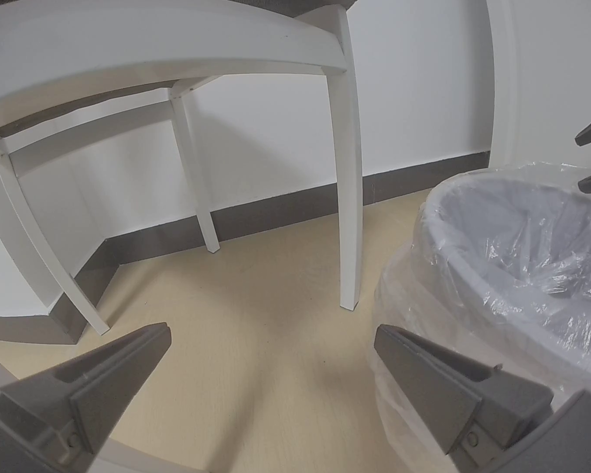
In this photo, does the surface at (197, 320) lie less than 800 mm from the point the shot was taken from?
yes
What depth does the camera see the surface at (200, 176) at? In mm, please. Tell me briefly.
512 mm from the camera.
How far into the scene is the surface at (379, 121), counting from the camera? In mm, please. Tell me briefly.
562 mm, roughly.
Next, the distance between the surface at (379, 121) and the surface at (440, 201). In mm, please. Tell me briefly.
498 mm
